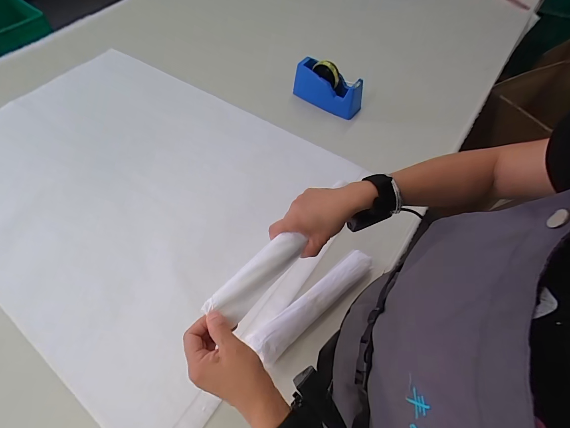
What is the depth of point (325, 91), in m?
0.80
